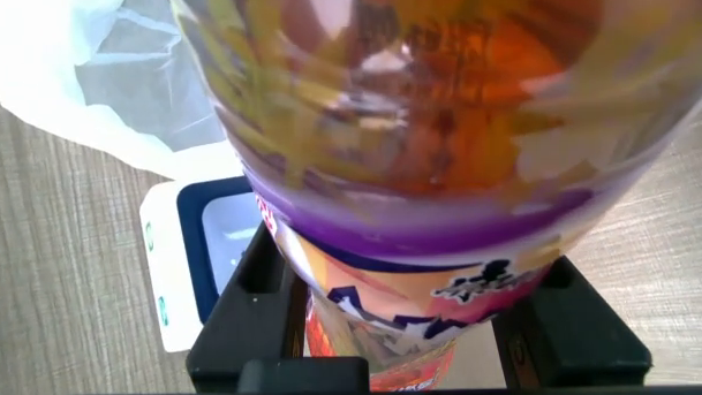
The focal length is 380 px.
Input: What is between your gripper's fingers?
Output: A shiny, colorful printed package is between the fingers.
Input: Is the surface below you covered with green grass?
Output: No, the surface has a brownish wood-grain look.
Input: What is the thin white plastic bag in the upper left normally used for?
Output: Holding or carrying things
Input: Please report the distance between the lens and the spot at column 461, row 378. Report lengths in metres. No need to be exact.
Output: 0.34
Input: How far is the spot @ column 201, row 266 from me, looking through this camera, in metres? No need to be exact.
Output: 0.21
